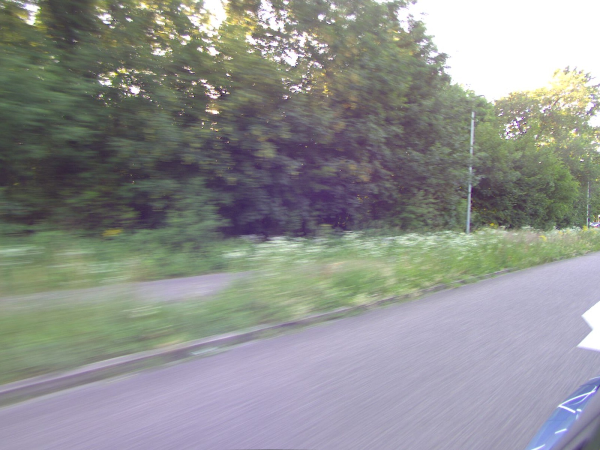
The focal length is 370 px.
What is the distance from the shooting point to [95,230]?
11.5 m

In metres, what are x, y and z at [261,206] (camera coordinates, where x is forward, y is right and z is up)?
(12.98, -1.36, 0.62)

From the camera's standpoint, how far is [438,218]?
67.8 feet

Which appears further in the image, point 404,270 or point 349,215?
point 349,215

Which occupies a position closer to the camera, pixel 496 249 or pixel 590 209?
pixel 496 249

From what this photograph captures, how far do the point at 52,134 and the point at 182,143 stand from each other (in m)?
3.38

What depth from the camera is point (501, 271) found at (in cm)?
1163

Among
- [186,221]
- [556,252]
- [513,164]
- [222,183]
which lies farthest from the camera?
[513,164]

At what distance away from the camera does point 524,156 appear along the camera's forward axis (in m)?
31.0

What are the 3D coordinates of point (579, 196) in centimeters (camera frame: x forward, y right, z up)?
(4230, 2982, 299)

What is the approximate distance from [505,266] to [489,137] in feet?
61.8

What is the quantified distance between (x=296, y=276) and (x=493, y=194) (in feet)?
100

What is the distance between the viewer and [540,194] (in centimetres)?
3016

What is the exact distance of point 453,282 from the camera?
9197 mm

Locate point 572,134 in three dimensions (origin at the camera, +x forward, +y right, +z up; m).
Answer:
(42.03, 28.89, 9.34)

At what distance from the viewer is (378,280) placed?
7.74 m

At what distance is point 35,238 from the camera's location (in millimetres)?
7821

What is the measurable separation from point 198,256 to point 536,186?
2889 centimetres

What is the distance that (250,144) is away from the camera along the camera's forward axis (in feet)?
41.4

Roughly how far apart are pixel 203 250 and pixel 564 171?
35313mm

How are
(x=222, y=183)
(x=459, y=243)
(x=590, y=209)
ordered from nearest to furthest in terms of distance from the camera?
(x=459, y=243)
(x=222, y=183)
(x=590, y=209)

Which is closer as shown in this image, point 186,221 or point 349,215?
point 186,221

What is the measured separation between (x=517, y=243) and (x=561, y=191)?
88.0ft
